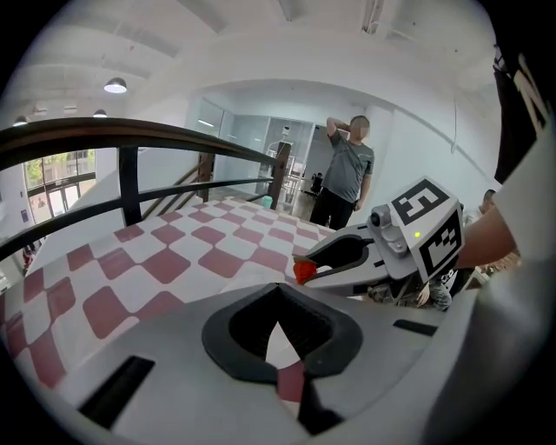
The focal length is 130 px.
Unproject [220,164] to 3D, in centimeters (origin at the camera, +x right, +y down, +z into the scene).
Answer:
(-171.4, -173.2, 363.2)

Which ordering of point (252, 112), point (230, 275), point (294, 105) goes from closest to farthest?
point (230, 275) < point (294, 105) < point (252, 112)

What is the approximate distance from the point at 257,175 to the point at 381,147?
303.2 centimetres

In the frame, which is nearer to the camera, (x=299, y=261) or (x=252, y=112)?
(x=299, y=261)

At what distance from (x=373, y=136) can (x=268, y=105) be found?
8.750 feet

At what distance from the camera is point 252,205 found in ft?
2.048

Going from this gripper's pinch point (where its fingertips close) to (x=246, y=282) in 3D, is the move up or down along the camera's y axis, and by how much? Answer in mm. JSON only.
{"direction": "down", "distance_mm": 54}

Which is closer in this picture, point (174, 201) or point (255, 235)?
point (255, 235)

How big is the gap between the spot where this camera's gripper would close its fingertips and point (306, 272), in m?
0.061

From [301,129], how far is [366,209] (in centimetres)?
274.7

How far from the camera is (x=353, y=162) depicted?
3.307 ft

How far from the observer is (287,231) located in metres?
0.456

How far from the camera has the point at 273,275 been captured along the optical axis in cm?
25.6

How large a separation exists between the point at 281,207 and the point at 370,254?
10.704 feet

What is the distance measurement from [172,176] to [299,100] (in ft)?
10.362

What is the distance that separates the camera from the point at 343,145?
3.377 ft

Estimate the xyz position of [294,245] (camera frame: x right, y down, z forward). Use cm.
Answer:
(5.2, 7.2, 38.3)

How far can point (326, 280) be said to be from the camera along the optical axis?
5.26 inches

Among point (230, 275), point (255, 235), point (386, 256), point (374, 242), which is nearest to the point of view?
point (386, 256)

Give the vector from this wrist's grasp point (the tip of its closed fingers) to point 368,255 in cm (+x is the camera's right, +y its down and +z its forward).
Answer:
(9.4, -1.5, 1.6)

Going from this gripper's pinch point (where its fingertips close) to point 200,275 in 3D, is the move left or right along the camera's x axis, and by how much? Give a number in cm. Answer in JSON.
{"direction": "left", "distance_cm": 14.6}

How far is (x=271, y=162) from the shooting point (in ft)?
4.209

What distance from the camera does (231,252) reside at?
289 millimetres

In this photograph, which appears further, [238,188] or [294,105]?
[238,188]

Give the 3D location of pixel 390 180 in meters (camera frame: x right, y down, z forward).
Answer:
(1.373, -0.497, 1.249)

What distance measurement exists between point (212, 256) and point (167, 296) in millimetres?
121

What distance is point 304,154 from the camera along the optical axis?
3.164 metres
